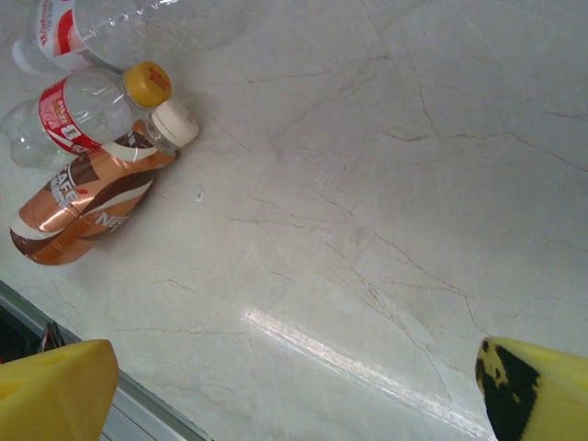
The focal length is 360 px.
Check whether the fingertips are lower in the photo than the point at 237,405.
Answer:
no
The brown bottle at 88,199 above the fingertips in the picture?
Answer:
yes
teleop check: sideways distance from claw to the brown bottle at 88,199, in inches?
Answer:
left 5.8 in
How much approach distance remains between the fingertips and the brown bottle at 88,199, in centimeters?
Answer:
17.1 cm
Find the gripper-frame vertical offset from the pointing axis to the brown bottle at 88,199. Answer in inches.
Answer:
down 1.1 in
